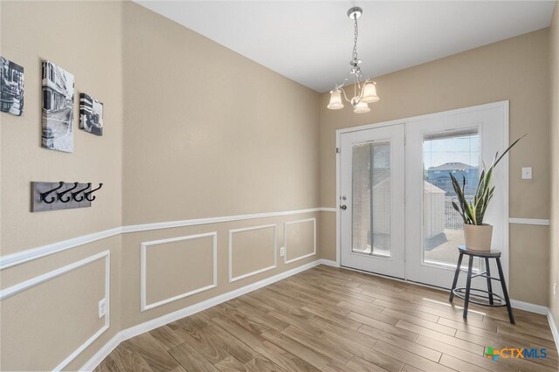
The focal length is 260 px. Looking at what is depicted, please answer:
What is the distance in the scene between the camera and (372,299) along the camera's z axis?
8.98 ft

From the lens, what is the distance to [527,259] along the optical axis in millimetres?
2488

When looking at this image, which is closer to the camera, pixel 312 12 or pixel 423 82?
pixel 312 12

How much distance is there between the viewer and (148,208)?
2166mm

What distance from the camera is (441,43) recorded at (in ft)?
8.81

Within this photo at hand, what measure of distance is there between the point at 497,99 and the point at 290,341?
3053 millimetres

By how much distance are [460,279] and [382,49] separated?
2667 millimetres

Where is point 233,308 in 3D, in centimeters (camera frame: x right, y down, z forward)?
(-45, 121, 257)

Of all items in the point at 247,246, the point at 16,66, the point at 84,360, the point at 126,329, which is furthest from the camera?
the point at 247,246

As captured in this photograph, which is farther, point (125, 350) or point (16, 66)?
point (125, 350)

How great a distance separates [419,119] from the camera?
314 centimetres

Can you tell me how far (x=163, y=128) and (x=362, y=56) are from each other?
2283 millimetres

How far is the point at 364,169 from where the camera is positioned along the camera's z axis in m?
3.63

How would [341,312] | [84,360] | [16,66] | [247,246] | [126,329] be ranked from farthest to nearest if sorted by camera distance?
[247,246], [341,312], [126,329], [84,360], [16,66]

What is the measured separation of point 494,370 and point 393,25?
9.10ft

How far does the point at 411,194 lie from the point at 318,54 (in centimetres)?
200

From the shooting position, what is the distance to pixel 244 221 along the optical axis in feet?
9.66

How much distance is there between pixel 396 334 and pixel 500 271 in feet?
3.75

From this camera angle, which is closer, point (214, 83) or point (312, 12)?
point (312, 12)

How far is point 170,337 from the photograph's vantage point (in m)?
2.06

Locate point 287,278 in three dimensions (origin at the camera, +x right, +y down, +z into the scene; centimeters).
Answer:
(11, 122, 345)

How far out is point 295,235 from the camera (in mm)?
3662

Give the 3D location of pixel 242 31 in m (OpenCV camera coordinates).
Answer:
(-0.36, -1.48, 2.51)
